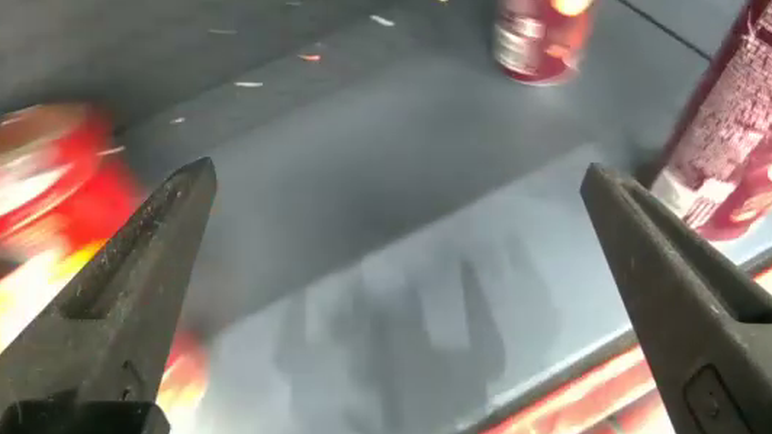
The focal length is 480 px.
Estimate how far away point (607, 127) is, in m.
0.363
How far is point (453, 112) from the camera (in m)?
0.392
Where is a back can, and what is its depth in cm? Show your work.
Pixel: (543, 9)
Endpoints: (498, 5), (590, 11)
Span in pixels = sqrt((590 - 498)**2 + (11 - 5)**2) = 92 px
Actual span ~ 6.5 cm
Distance from the camera = focal length * actual span / span in pixels = 480 * 6.5 / 92 = 33.9 cm
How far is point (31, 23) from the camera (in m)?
0.289
